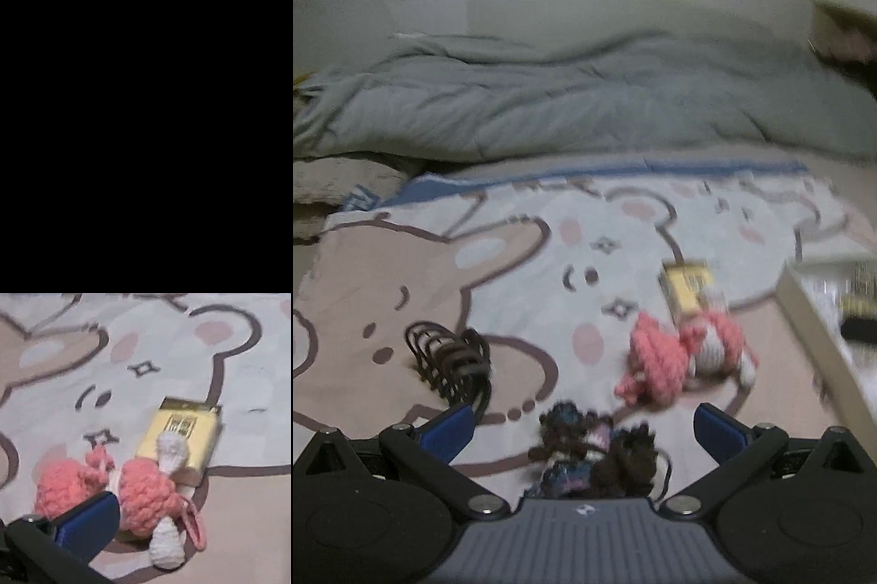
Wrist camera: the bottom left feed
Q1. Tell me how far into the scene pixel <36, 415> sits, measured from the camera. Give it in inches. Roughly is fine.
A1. 17in

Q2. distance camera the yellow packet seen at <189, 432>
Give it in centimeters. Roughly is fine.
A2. 33cm

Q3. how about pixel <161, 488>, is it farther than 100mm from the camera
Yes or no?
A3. yes

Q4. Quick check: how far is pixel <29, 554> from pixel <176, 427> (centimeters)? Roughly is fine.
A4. 26cm

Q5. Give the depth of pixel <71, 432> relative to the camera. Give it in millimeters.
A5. 395mm

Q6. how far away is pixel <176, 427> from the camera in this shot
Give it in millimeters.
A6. 336mm

